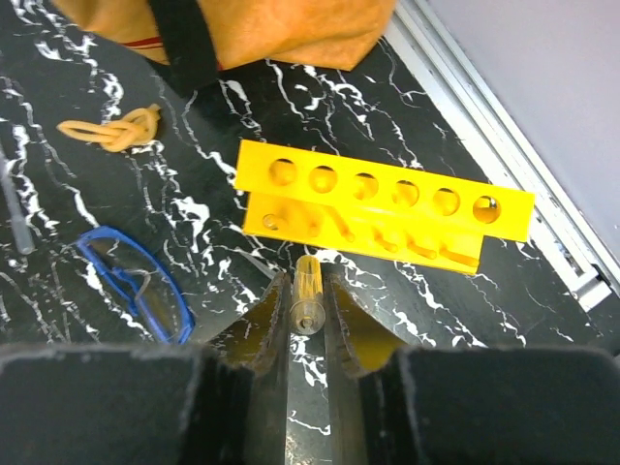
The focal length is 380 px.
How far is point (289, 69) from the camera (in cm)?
37.6
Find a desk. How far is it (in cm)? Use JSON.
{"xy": [213, 174], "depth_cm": 38.1}
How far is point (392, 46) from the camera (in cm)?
37.7
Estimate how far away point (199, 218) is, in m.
0.382
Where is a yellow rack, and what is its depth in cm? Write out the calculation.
Position in the image: (383, 208)
Edges: (234, 184), (528, 237)
Apparent size = sqrt((528 - 234)^2 + (237 - 184)^2) = 299 px
Real size ≈ 22.8 cm
Distance from the camera = focal length * real size / apparent size = 380 * 22.8 / 299 = 29.0 cm
